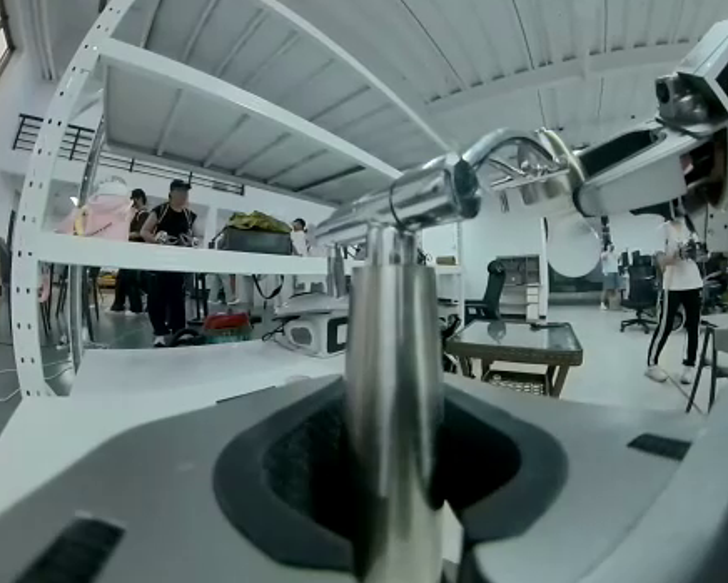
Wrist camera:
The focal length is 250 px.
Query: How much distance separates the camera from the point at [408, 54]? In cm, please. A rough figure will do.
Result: Close to 155 centimetres.
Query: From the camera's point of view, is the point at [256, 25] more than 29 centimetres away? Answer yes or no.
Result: yes
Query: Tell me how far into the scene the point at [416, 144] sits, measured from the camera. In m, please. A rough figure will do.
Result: Roughly 1.43 metres from the viewpoint.
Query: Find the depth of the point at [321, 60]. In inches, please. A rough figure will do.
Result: It's about 29 inches away.
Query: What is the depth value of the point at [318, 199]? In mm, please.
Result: I'd estimate 1393 millimetres.
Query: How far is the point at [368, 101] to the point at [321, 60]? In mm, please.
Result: I get 332 millimetres.
